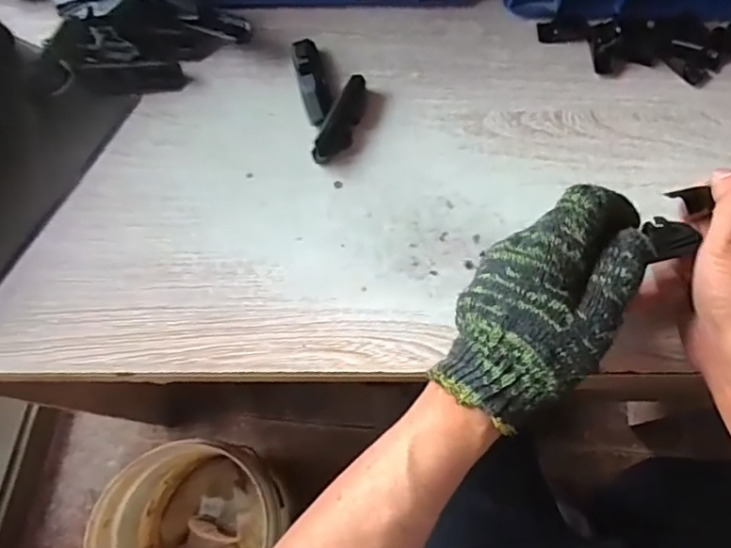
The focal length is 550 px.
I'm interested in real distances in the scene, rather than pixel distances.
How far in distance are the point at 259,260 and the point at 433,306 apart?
0.128m

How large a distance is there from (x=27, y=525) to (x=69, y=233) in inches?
35.42

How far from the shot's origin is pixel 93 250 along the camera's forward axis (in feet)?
1.368

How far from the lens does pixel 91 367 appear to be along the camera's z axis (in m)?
0.391

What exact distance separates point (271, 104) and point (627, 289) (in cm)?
29.5

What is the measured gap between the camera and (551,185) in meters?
0.395

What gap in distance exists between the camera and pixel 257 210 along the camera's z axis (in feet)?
1.365

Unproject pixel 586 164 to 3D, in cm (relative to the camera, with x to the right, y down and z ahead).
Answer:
(16.4, -8.1, 39.5)

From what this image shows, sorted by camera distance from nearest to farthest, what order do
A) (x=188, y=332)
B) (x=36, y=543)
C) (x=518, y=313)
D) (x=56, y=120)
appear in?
(x=518, y=313) → (x=188, y=332) → (x=56, y=120) → (x=36, y=543)

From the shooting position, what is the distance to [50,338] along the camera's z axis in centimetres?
40.2

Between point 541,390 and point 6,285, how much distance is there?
36.2 centimetres

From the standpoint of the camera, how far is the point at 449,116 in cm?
42.1

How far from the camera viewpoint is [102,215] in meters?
0.425

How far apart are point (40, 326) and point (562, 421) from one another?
94.5 centimetres

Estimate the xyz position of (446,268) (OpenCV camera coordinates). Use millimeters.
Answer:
(58, -3, 385)

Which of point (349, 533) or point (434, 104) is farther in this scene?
point (434, 104)

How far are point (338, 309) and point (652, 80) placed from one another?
0.301 metres

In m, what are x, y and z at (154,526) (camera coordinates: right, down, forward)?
(-0.353, 0.433, 0.993)

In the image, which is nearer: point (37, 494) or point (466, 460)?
point (466, 460)

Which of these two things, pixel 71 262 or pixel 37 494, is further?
pixel 37 494

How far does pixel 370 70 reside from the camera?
439 millimetres

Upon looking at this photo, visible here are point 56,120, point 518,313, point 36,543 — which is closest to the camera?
point 518,313

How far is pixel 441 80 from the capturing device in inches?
17.05
